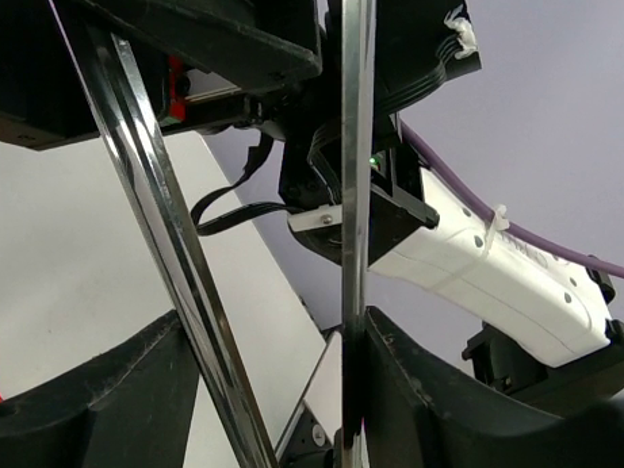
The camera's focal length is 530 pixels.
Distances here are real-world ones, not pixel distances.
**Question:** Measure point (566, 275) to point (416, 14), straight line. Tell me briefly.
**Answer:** 217 mm

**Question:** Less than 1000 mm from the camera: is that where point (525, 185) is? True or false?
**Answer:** true

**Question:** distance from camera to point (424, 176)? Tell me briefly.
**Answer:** 297 mm or so.

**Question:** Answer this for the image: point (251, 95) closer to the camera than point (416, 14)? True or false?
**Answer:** true

